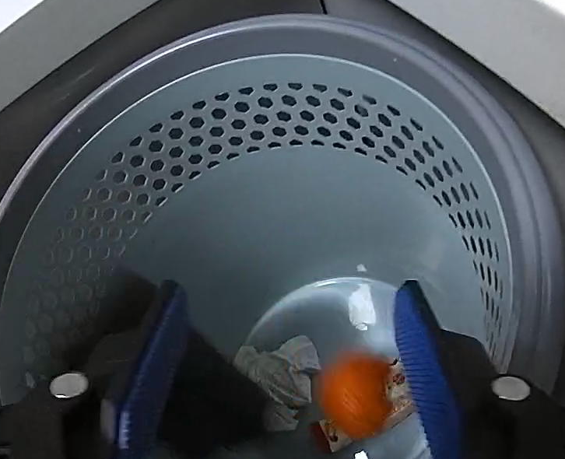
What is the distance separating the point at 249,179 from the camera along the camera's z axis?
31.7 cm

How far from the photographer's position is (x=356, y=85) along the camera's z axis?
223mm

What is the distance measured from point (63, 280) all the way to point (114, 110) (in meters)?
0.10

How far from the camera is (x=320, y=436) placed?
0.34 meters

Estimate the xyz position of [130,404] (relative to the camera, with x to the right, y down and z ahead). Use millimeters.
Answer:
(-26, 31, 77)

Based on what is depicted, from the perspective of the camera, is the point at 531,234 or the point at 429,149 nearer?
the point at 531,234

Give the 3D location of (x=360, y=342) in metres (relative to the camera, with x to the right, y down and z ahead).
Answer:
(0.060, 0.089, 0.364)

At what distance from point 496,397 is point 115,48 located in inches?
9.48

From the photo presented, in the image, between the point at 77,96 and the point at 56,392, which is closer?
the point at 56,392

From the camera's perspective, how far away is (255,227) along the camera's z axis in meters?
0.35

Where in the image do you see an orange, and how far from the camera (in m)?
(354,394), 0.326 m

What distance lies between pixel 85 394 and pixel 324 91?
0.661 feet

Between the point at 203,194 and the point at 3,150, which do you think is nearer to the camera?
the point at 3,150

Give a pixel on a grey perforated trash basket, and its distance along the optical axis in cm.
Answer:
[521, 152], 14.3 cm

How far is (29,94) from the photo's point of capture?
225mm

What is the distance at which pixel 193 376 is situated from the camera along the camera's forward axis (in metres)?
0.35

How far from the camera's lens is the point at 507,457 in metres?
0.06

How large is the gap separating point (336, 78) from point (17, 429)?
0.21 meters

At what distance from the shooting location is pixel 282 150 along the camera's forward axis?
0.29 m
